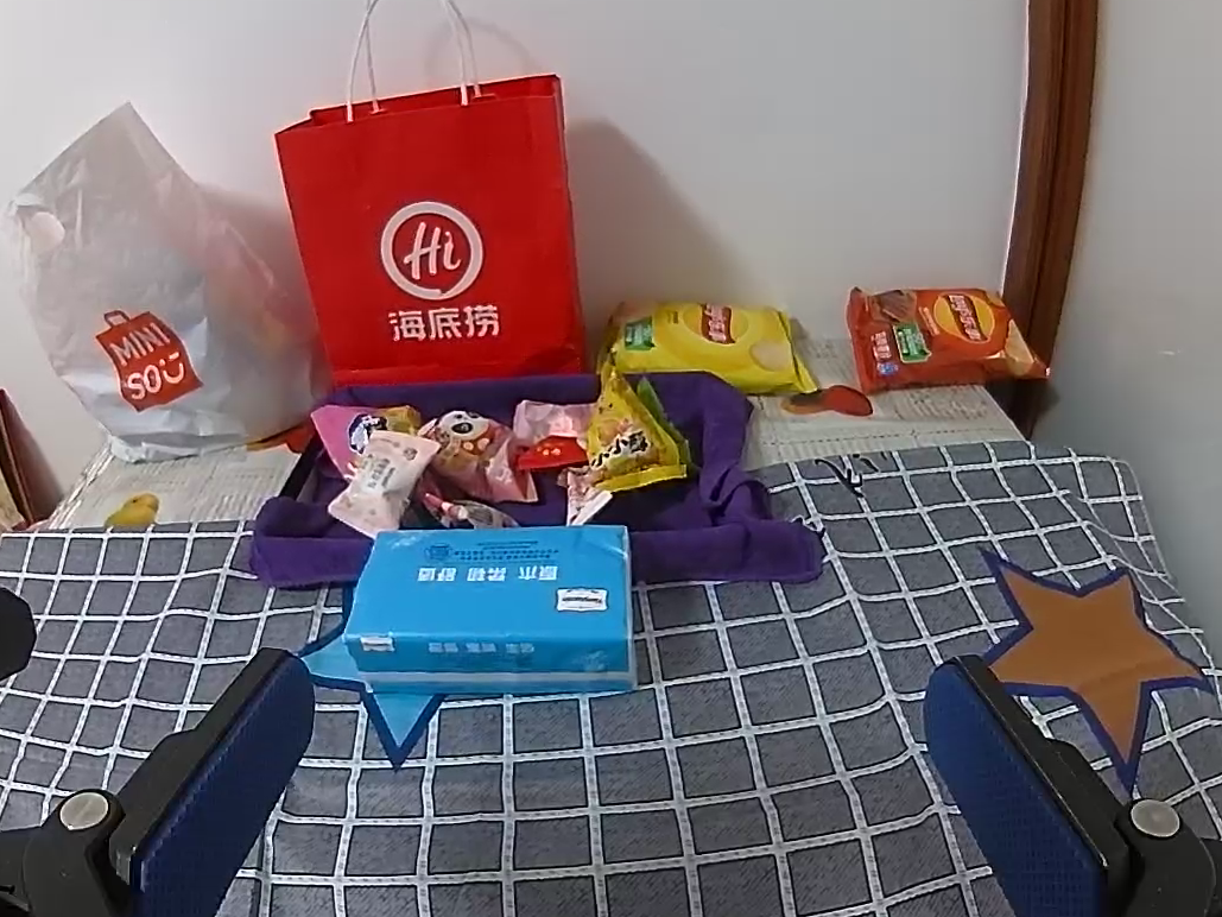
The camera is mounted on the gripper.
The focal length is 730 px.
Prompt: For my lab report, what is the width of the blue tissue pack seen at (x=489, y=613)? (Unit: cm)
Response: 9.3 centimetres.

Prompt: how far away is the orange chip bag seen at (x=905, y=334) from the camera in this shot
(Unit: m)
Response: 0.645 metres.

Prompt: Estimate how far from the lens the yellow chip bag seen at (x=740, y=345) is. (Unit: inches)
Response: 25.1 inches.

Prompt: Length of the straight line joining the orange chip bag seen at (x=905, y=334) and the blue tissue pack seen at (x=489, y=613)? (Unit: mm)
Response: 474 millimetres.

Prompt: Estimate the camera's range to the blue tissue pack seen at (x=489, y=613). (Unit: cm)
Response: 37.1 centimetres.

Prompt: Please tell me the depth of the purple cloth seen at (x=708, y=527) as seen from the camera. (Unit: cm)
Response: 48.7 centimetres.

